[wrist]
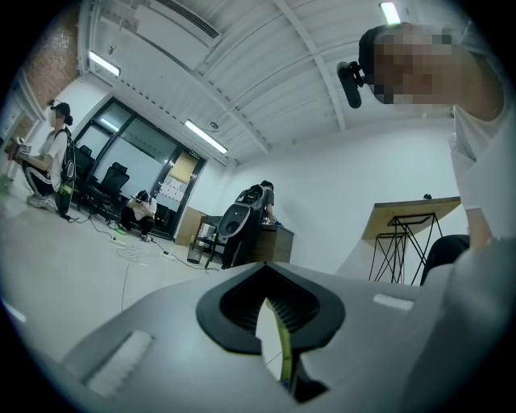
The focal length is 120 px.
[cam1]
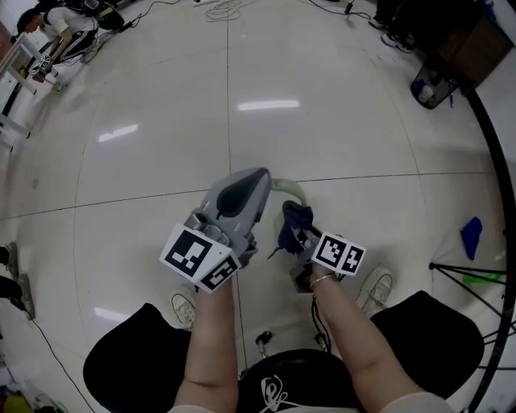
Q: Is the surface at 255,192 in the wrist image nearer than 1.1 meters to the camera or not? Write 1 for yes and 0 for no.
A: 0
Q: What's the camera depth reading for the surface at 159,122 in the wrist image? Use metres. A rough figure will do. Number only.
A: 2.4
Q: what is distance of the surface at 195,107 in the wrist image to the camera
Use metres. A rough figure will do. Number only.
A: 2.2
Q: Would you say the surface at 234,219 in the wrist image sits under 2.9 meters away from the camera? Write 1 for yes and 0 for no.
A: 1
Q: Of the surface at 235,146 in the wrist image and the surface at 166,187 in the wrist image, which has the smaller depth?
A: surface at 166,187 in the wrist image
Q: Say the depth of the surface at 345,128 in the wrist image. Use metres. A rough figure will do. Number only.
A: 1.8
